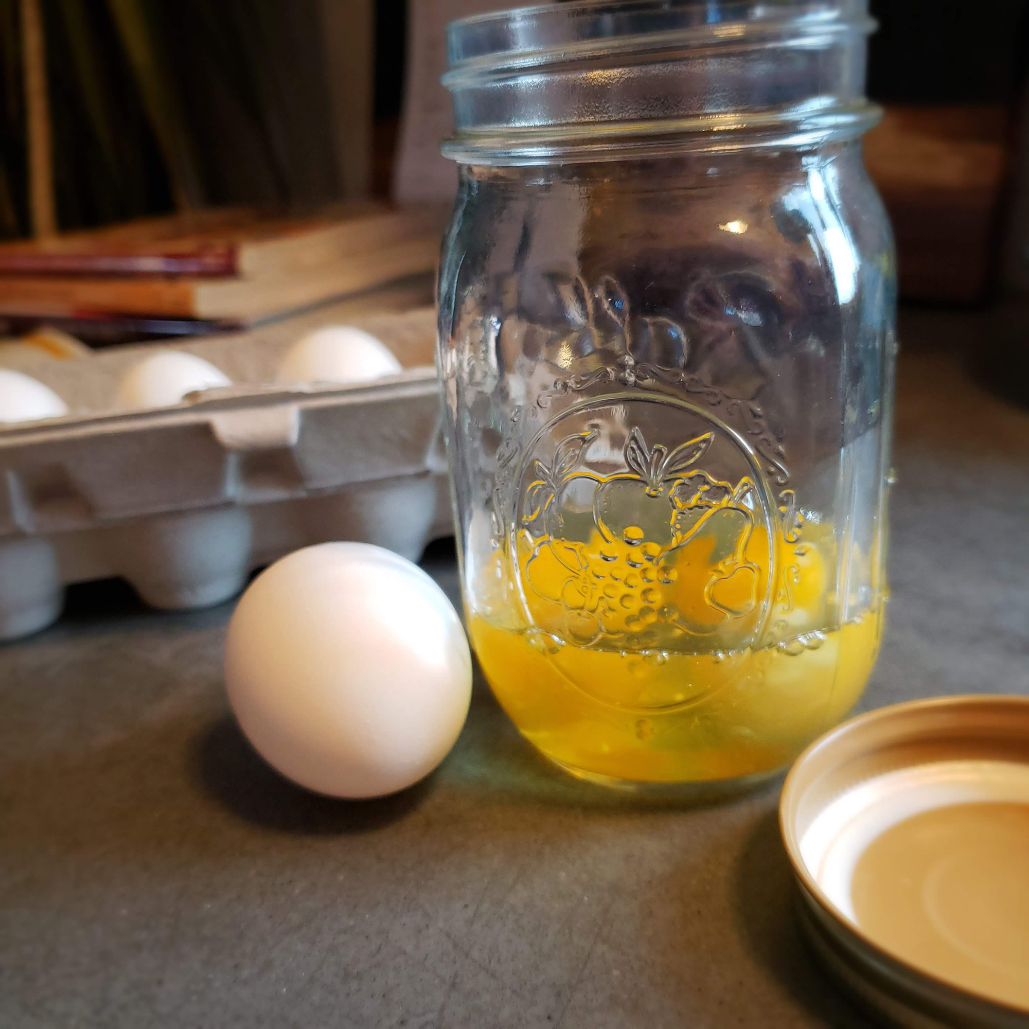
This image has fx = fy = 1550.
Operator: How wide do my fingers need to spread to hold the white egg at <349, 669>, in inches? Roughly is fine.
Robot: approximately 2 inches
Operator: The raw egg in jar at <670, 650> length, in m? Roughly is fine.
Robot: approximately 0.07 meters
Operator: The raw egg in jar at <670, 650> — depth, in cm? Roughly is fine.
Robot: approximately 27 centimeters
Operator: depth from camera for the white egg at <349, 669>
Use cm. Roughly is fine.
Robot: approximately 26 centimeters
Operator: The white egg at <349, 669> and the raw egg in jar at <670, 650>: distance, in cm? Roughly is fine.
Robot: approximately 6 centimeters
